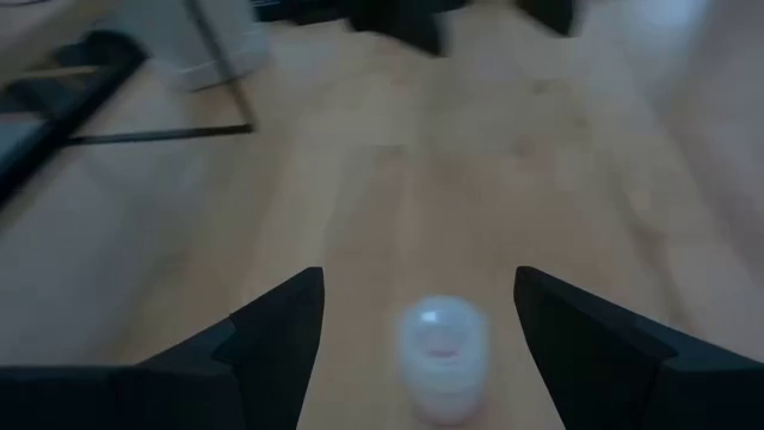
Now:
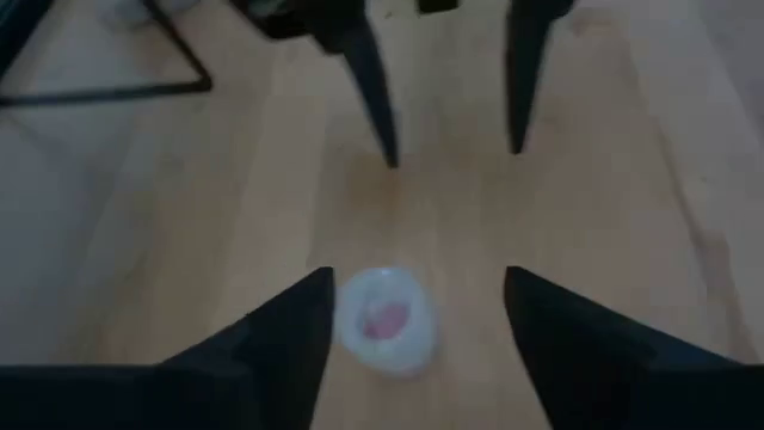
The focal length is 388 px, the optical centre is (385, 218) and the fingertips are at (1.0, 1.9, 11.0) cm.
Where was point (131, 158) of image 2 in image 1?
[182, 180]
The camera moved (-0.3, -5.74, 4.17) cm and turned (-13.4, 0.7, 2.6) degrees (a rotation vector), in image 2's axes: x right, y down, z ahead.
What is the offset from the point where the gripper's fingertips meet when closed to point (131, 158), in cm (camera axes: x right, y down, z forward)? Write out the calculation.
Same point in image 1: (182, 180)
Lens distortion: small
Without the rotation = (182, 180) rotated by (13.4, -0.7, -2.6) degrees = (162, 94)
Parallax in y = 94 − 158 = -64 px
Pixels from centre = 94 − 218 = -124 px
Depth = (focal length × move down − pixels from centre × move ahead) / parallax = (388 × (-5.74) − (-124) × 4.17) / (-64) = (-2227.12 − (-517.08)) / (-64) = -1710.04 / (-64) = 26.7 cm
Right of the camera = (x − centre x) × depth / focal length = (131 − 385) × 26.7 / 388 = -17.5 cm
Down from the camera = (y − centre y) × depth / focal length = (158 − 218) × 26.7 / 388 = -4.1 cm
From the fingertips = (right, down, depth) − fingertips = (-17.5, -4.1, 26.7) − (1.0, 1.9, 11.0) = (-18.5, -6.0, 15.7) cm
Would the fingertips close on that exact spot? no
